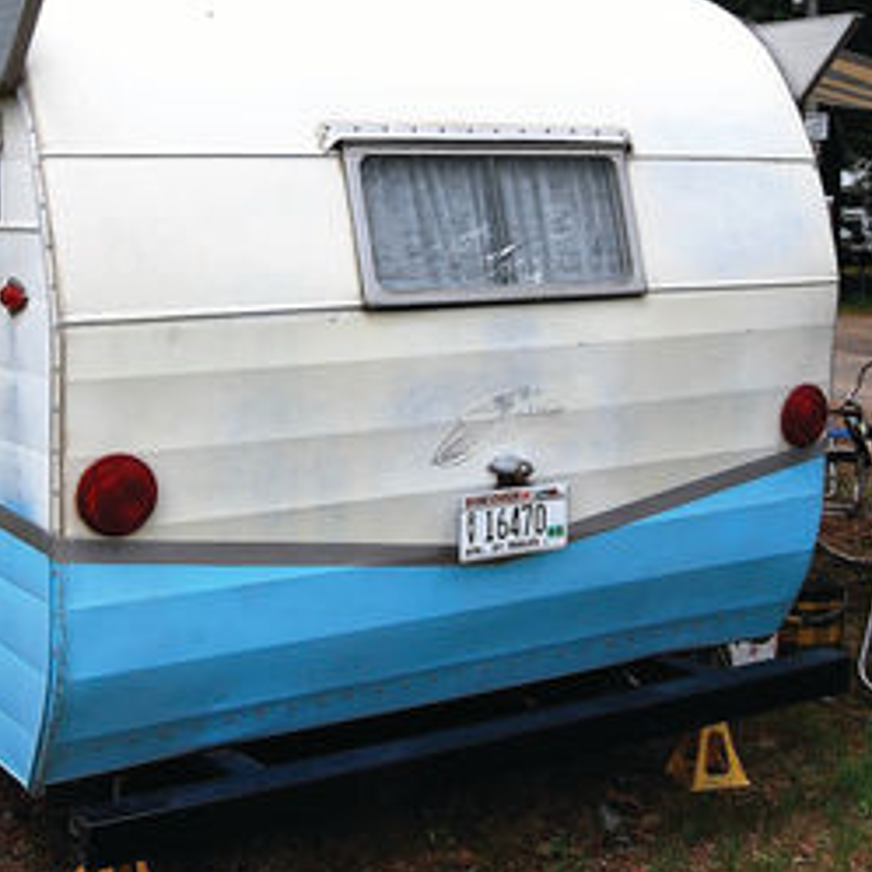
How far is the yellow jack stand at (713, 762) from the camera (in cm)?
459.8
